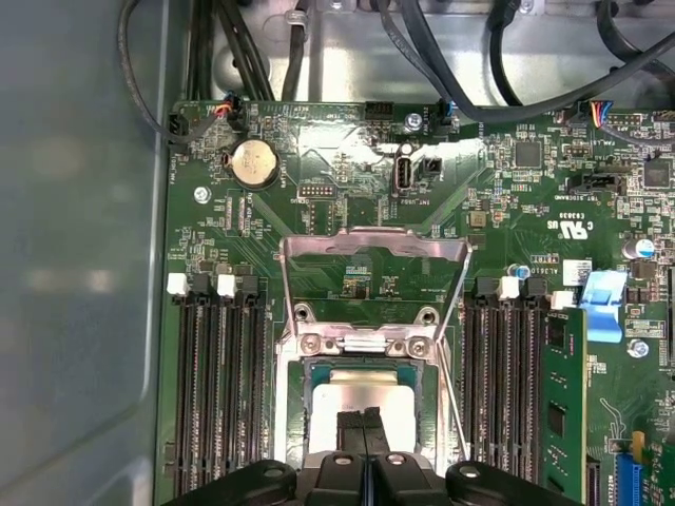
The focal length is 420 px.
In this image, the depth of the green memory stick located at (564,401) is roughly 16.0 centimeters.
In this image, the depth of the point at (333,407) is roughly 17.4 centimeters.
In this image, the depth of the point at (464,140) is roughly 18.8 centimeters.
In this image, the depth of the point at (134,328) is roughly 16.7 centimeters.
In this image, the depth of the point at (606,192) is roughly 18.6 centimeters.
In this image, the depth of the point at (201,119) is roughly 19.0 centimeters.
